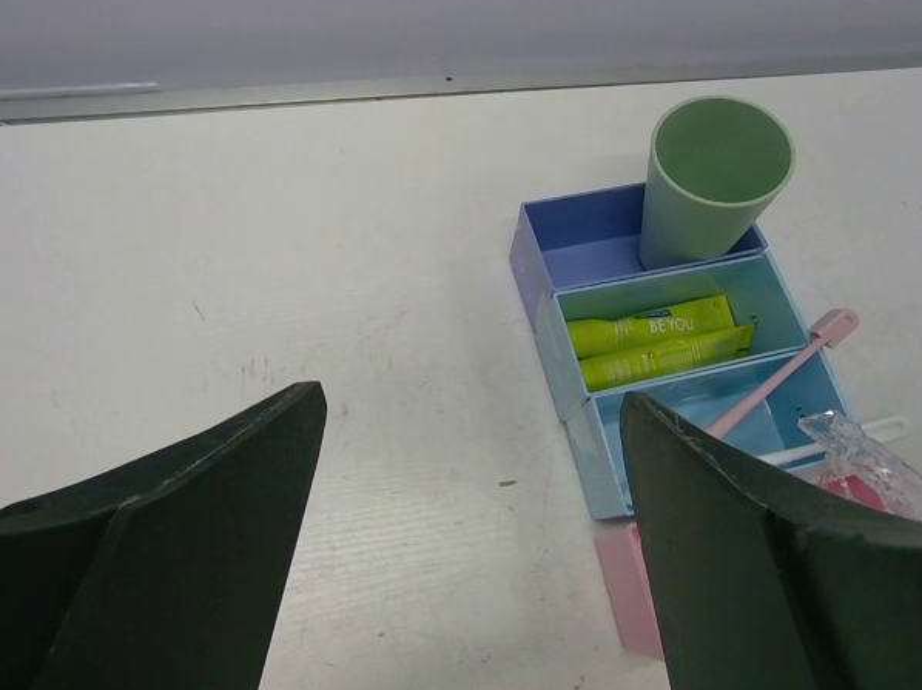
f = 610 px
* **the mint-green cup L/R:** Right
* **the pink toothbrush L/R:** Right
* **end effector to the mint-green cup axial:** 28.2 centimeters
* **depth to the pink toothbrush:** 39.5 centimeters
